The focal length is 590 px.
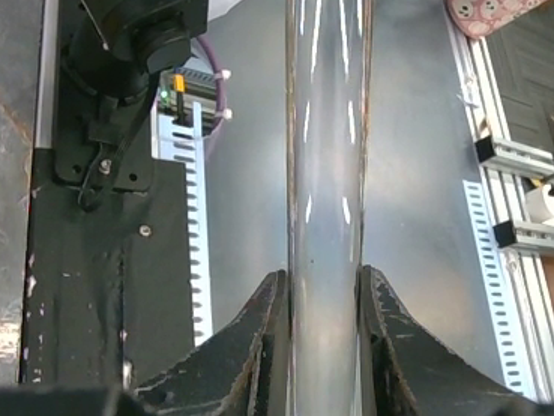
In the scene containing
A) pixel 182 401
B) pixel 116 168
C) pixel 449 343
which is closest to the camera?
pixel 182 401

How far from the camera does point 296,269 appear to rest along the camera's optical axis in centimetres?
13.6

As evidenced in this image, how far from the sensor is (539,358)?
2.137ft

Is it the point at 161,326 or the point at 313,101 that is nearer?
the point at 313,101

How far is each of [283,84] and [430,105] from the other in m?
0.219

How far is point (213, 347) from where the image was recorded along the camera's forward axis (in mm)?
94

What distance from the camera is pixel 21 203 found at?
0.407 meters

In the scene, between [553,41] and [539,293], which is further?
[553,41]

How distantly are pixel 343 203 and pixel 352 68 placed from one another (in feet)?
0.096

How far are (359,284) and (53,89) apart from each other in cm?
37.6

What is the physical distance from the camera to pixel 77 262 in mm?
412

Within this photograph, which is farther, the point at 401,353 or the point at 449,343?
the point at 449,343

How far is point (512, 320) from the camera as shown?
64.8 centimetres

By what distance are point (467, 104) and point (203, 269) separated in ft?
1.511

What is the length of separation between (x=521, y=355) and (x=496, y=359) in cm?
4.7

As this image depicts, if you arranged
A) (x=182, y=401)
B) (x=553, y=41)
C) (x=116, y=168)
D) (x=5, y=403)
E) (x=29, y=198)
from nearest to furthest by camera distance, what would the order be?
(x=5, y=403) < (x=182, y=401) < (x=29, y=198) < (x=116, y=168) < (x=553, y=41)

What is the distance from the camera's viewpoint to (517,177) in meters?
0.756

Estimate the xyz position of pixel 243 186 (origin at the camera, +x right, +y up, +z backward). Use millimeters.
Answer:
(-27, 18, -509)

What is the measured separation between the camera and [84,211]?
1.396 ft

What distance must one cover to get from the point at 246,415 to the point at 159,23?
328 millimetres

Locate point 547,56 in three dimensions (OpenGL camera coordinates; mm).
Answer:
(1398, 786, -2921)

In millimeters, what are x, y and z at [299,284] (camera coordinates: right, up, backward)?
(5, -18, -136)

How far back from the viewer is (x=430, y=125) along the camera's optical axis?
2.259 ft
